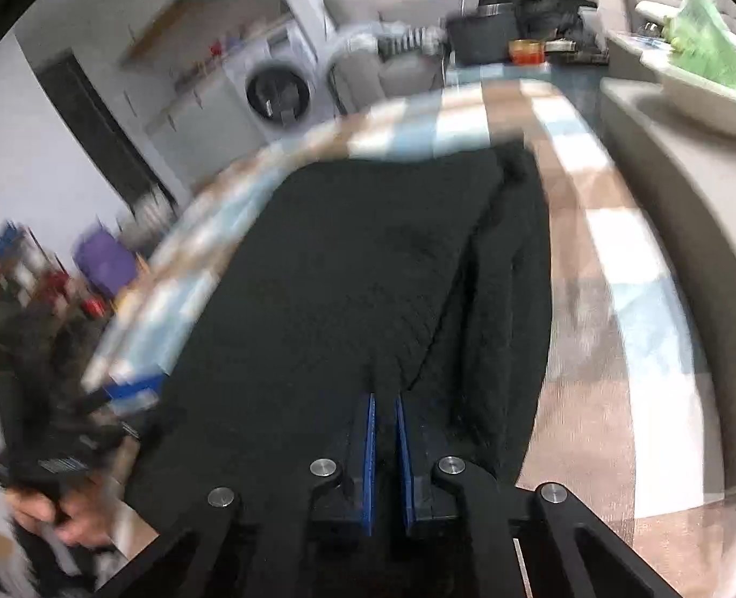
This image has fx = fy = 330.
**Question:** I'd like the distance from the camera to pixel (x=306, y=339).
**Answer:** 20.3 centimeters.

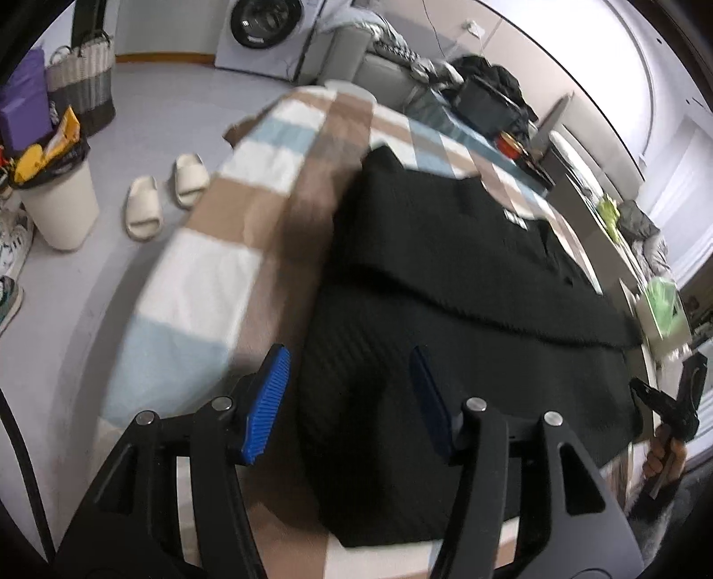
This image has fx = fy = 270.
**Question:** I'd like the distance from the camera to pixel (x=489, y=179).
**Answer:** 46.0 centimeters.

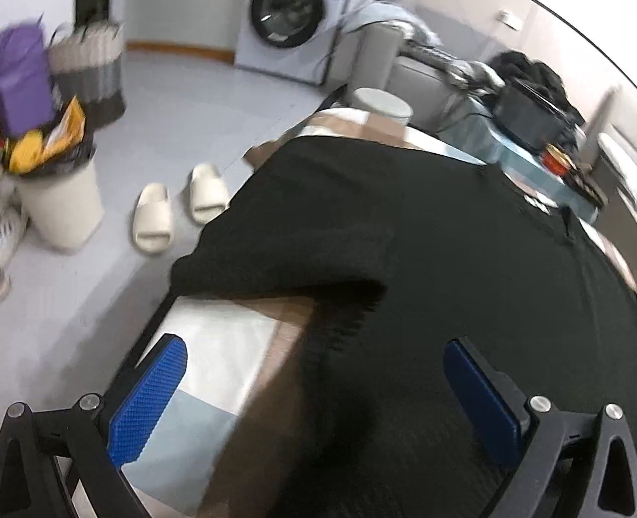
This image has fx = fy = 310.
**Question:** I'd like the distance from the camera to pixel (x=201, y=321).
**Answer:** 20.9 centimeters.

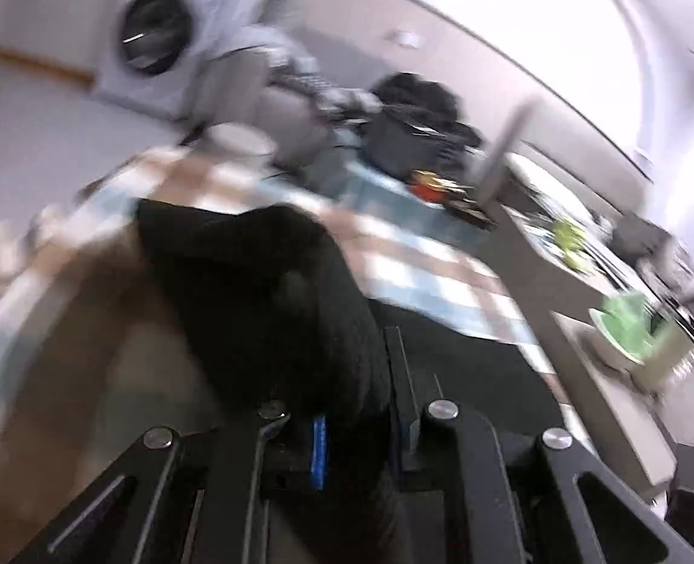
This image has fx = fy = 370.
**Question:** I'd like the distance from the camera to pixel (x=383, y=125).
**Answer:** 140.2 centimeters.

